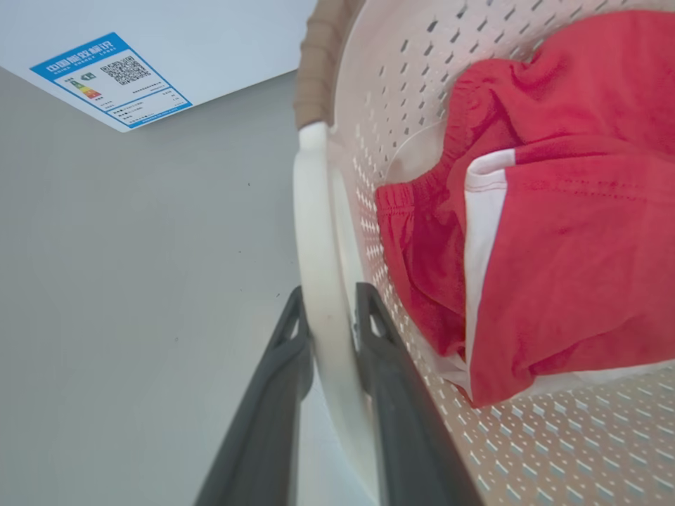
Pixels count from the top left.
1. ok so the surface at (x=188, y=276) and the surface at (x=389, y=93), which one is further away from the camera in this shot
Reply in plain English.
From the camera's viewpoint, the farther of the surface at (x=188, y=276) and the surface at (x=389, y=93) is the surface at (x=188, y=276).
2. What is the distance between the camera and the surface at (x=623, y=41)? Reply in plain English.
Seen from the camera, the surface at (x=623, y=41) lies at a depth of 14.9 cm.
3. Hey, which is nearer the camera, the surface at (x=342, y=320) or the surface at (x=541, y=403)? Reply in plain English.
Depth-wise, of the surface at (x=342, y=320) and the surface at (x=541, y=403), the nearer is the surface at (x=342, y=320).
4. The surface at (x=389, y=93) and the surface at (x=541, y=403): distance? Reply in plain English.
From the surface at (x=389, y=93) to the surface at (x=541, y=403) it is 18.1 cm.
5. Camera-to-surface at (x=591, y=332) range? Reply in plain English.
The range from the camera to the surface at (x=591, y=332) is 15.9 cm.
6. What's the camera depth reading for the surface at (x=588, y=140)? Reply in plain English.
The surface at (x=588, y=140) has a depth from the camera of 14.6 cm.
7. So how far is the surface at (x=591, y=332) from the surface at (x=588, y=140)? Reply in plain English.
The surface at (x=591, y=332) and the surface at (x=588, y=140) sit about 8.8 cm from each other.
